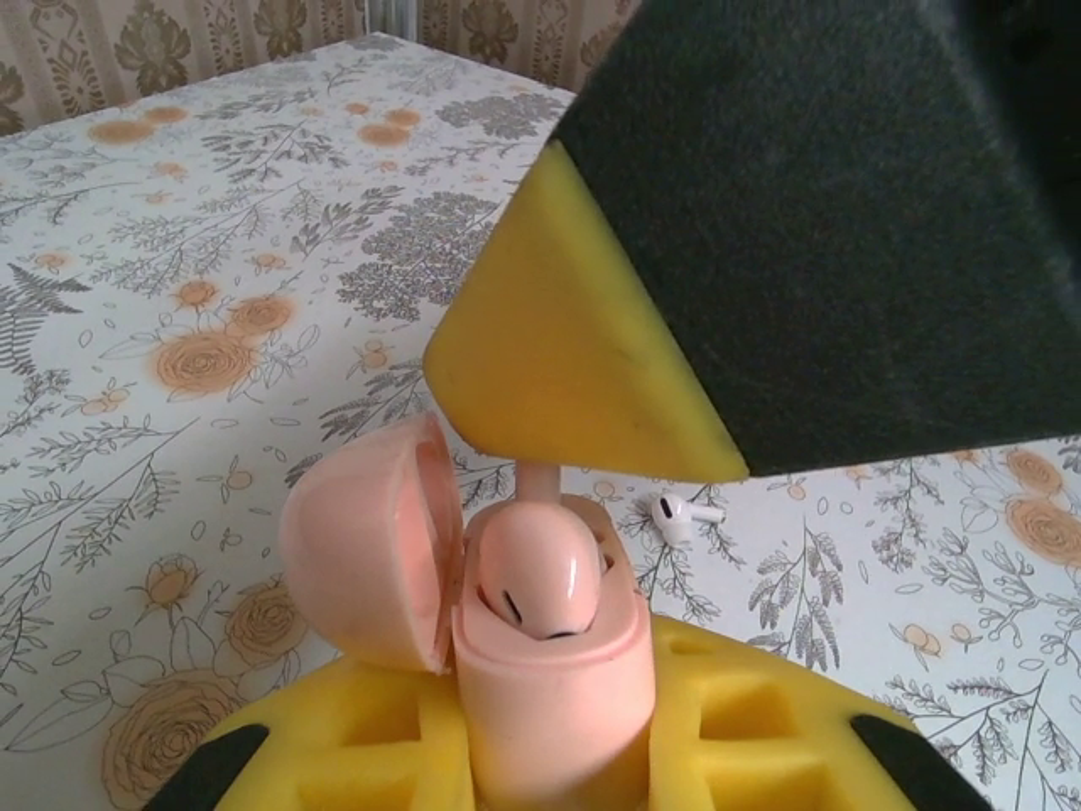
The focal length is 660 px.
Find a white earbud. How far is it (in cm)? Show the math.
Location: (673, 514)
Opposite edges: (679, 545), (691, 504)
Size in the image = √((691 - 679)² + (545 - 504)²) = 43 px
True size ≈ 1.7 cm
Distance = focal length · true size / size in the image = 660 · 1.7 / 43 = 26.1 cm
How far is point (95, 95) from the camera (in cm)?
49.0
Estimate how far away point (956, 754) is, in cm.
22.0
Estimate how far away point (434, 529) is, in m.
0.077
